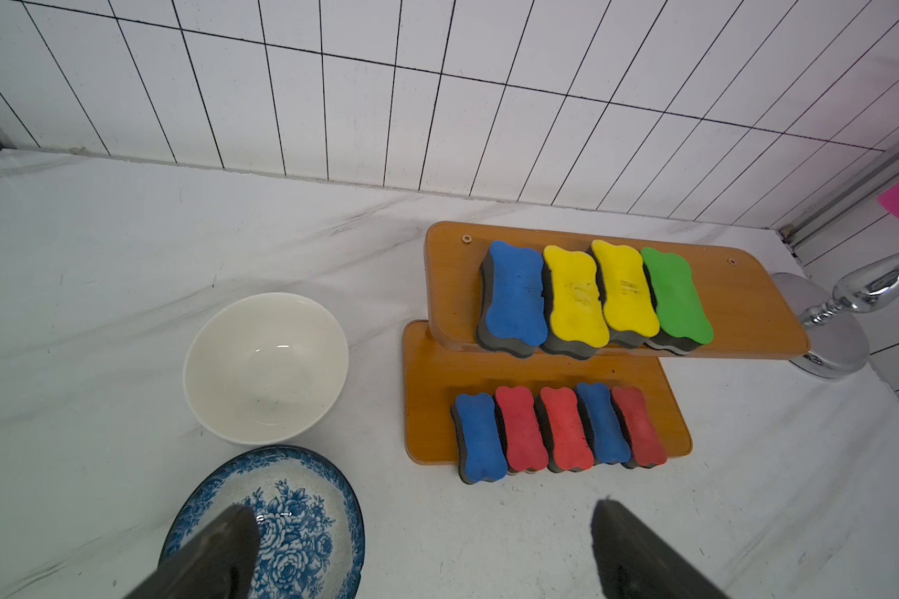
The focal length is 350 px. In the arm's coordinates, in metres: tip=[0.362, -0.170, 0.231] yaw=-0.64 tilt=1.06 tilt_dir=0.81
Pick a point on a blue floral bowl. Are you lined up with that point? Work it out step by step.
Blue floral bowl: at (350, 506)
Where the gripper would land if lowered straight down: (363, 542)
Offset right in the picture ≈ -0.009 m
Offset up in the picture ≈ 0.019 m
Picture right, in the arm's axes = (cos(yaw), sin(yaw)) = (cos(-0.64), sin(-0.64)) = (0.802, -0.597)
Picture up, in the arm's axes = (-sin(yaw), cos(yaw)) = (0.597, 0.802)
Move = offset right × picture right + offset up × picture up = -0.009 × (0.802, -0.597) + 0.019 × (0.597, 0.802) = (0.004, 0.021) m
Target = tip + move = (0.362, -0.170) + (0.004, 0.021) = (0.366, -0.149) m
Distance to move = √(0.004² + 0.021²) = 0.021 m
Lined up (within 0.02 m)? 0.021 ≥ 0.02, so no
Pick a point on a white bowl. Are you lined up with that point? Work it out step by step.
White bowl: at (220, 339)
Where the gripper would land if lowered straight down: (363, 542)
Offset right in the picture ≈ -0.124 m
Offset up in the picture ≈ 0.133 m
Picture right, in the arm's axes = (cos(yaw), sin(yaw)) = (cos(-0.64), sin(-0.64)) = (0.802, -0.597)
Picture up, in the arm's axes = (-sin(yaw), cos(yaw)) = (0.597, 0.802)
Move = offset right × picture right + offset up × picture up = -0.124 × (0.802, -0.597) + 0.133 × (0.597, 0.802) = (-0.020, 0.181) m
Target = tip + move = (0.362, -0.170) + (-0.020, 0.181) = (0.342, 0.011) m
Distance to move = √((-0.020)² + 0.181²) = 0.182 m
Lined up (within 0.02 m)? 0.182 ≥ 0.02, so no
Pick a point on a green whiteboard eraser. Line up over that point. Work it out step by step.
Green whiteboard eraser: at (675, 297)
Where the gripper would land if lowered straight down: (363, 542)
Offset right in the picture ≈ 0.186 m
Offset up in the picture ≈ 0.127 m
Picture right, in the arm's axes = (cos(yaw), sin(yaw)) = (cos(-0.64), sin(-0.64)) = (0.802, -0.597)
Picture up, in the arm's axes = (-sin(yaw), cos(yaw)) = (0.597, 0.802)
Move = offset right × picture right + offset up × picture up = 0.186 × (0.802, -0.597) + 0.127 × (0.597, 0.802) = (0.225, -0.009) m
Target = tip + move = (0.362, -0.170) + (0.225, -0.009) = (0.587, -0.179) m
Distance to move = √(0.225² + (-0.009)²) = 0.225 m
Lined up before the move (within 0.02 m)? 0.225 ≥ 0.02, so no
